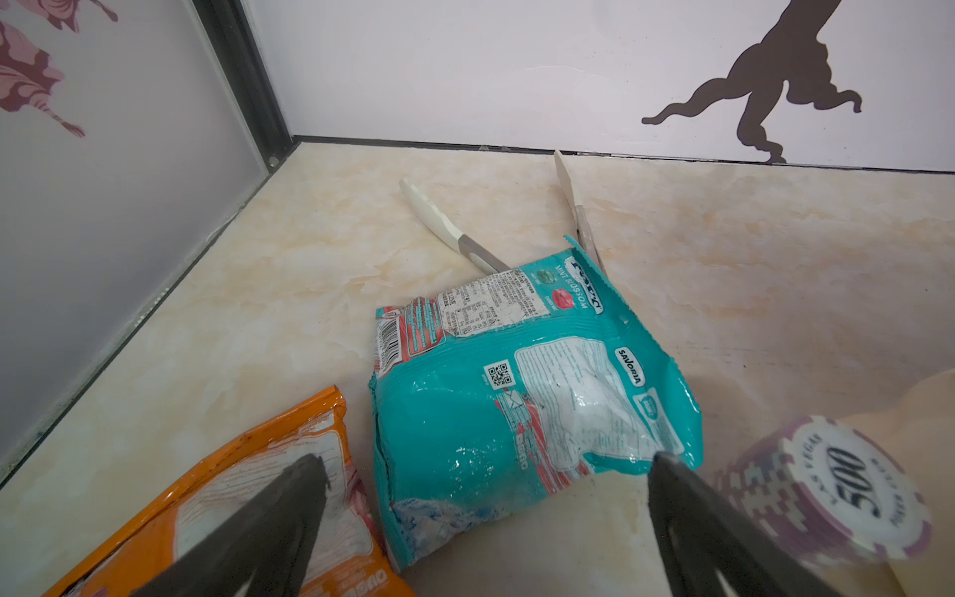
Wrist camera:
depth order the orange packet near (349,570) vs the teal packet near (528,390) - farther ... teal packet
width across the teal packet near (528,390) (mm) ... 146
